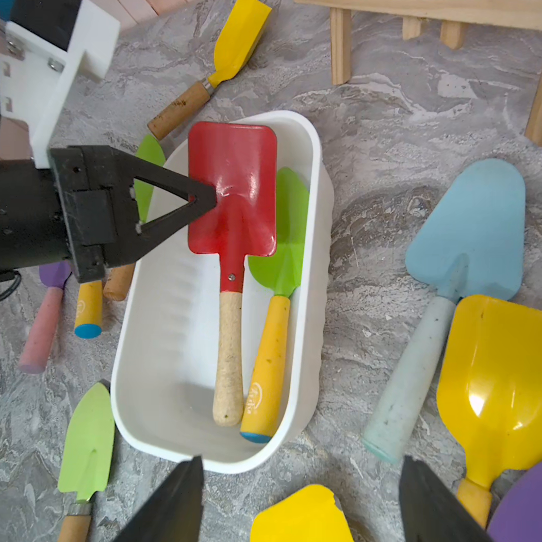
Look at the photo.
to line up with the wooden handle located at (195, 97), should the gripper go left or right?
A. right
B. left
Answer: B
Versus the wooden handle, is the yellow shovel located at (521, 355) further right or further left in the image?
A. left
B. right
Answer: B
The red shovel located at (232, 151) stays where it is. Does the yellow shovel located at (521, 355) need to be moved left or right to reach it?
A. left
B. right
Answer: A
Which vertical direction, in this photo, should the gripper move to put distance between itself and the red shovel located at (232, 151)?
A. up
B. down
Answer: B
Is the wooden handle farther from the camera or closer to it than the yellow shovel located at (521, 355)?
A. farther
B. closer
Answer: A
